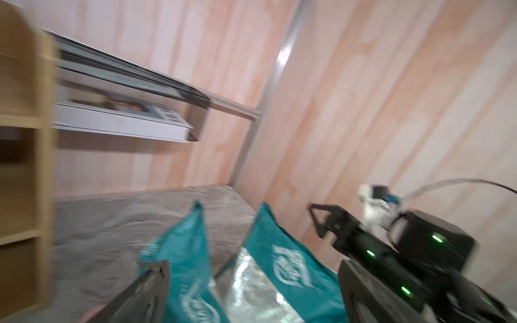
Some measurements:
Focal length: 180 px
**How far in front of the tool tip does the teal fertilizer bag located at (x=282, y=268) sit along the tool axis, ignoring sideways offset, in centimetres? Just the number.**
13.6

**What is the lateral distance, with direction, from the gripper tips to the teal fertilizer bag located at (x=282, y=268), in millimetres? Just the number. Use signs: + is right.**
48

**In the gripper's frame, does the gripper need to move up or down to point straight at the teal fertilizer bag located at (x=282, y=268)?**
down

